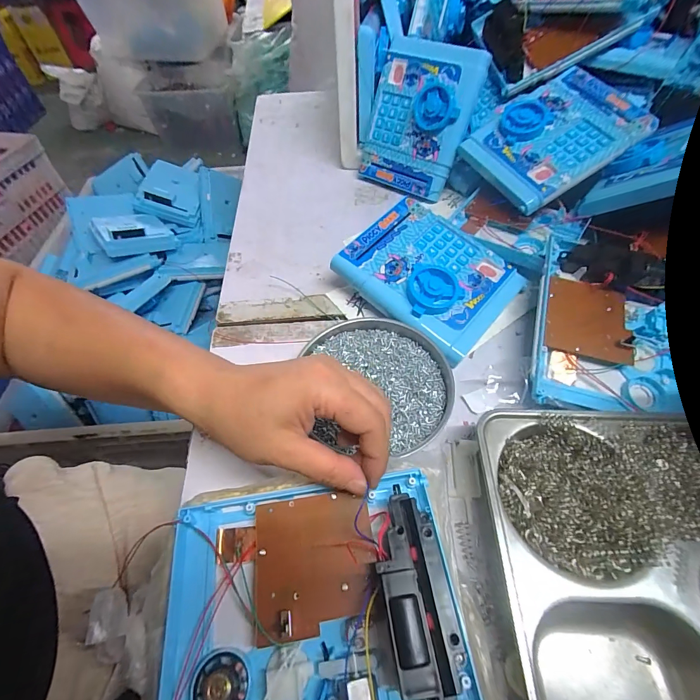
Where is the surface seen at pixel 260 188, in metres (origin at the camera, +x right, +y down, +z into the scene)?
(-0.133, -0.239, 0.527)

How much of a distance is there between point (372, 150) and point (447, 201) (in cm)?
12.8

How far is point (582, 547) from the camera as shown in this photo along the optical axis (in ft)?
0.72

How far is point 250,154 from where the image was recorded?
570 mm

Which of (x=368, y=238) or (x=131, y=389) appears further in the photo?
(x=368, y=238)

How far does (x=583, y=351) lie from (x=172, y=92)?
2236 mm

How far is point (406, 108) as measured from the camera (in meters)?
0.46

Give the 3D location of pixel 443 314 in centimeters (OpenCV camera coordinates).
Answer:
(8.8, -3.4, 33.5)

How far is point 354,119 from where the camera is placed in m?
0.51

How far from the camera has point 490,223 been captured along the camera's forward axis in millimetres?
421

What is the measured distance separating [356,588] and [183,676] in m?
0.10

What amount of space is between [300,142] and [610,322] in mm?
535

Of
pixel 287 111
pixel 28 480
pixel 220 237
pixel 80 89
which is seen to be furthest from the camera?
pixel 80 89

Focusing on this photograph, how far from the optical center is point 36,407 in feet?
2.22

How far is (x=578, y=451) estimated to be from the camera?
251 mm

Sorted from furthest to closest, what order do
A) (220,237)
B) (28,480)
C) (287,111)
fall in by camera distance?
(220,237)
(287,111)
(28,480)

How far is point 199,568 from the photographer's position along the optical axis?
0.730ft

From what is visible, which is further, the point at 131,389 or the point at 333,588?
the point at 131,389

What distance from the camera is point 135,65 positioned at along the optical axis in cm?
186.3

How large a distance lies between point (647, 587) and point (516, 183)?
0.38 metres

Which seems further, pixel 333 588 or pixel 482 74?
pixel 482 74

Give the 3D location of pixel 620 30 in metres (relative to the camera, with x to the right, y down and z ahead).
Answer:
(0.308, -0.363, 0.405)

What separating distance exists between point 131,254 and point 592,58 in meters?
0.77
